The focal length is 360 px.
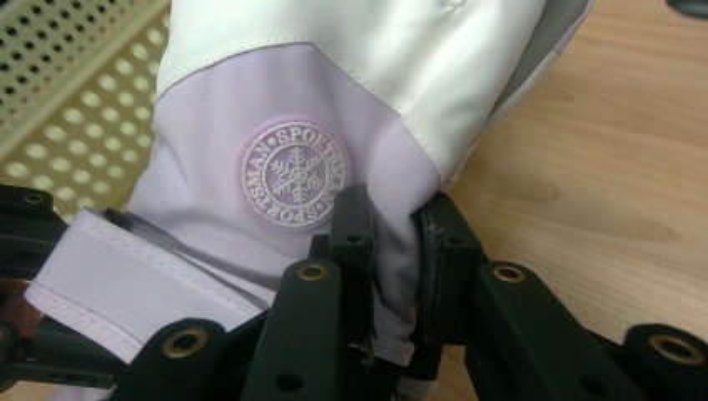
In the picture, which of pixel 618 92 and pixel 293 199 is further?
pixel 618 92

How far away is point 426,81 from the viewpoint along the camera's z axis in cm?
8.4

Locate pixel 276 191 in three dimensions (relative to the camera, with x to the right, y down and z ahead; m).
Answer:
(-0.018, -0.002, 0.087)

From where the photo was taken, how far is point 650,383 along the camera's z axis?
0.169 ft

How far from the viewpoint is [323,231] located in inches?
3.62

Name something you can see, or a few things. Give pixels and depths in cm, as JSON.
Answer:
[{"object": "round snowflake badge", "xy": [294, 174], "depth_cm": 8.7}]

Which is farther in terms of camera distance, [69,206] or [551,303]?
[69,206]

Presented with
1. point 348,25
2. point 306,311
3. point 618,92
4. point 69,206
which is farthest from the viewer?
point 69,206

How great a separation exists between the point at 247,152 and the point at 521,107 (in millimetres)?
190

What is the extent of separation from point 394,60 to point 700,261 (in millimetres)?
170

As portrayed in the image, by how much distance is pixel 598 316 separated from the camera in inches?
6.22

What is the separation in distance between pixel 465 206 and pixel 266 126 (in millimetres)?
143

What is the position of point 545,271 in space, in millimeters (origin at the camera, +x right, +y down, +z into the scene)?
(92, 34, 173)

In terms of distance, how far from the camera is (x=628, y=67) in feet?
0.70

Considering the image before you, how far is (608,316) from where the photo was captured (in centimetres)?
15.7

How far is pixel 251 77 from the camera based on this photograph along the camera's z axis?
0.272 ft

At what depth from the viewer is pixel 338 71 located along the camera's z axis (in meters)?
0.09

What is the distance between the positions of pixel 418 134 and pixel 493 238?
0.12 meters
